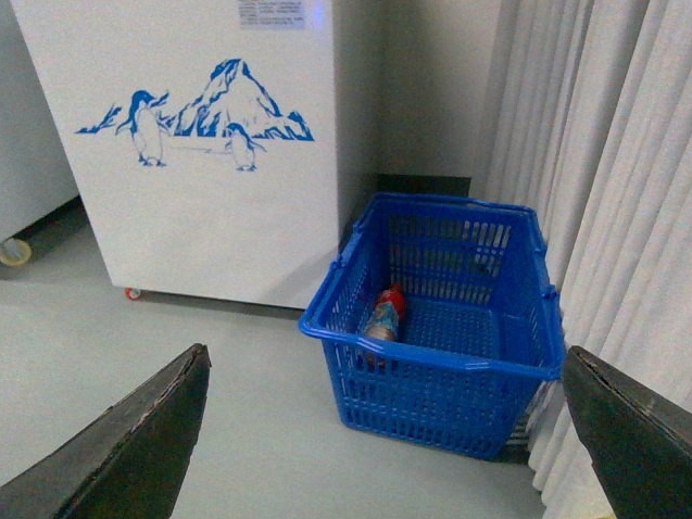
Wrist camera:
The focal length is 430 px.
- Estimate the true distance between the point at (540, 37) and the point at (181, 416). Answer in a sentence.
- It's about 85.6 cm.
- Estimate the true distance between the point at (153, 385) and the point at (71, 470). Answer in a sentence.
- It's about 2.1 cm.
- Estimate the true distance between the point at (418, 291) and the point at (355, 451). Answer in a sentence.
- It's about 40.2 cm.
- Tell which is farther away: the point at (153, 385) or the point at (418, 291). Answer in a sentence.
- The point at (418, 291) is more distant.
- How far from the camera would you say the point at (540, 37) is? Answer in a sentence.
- The depth is 74.0 cm.
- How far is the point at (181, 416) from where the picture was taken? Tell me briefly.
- 8.5 cm from the camera.
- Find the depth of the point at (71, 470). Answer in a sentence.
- It's 6.4 cm away.
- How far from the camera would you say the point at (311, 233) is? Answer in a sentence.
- It's about 76.5 cm away.
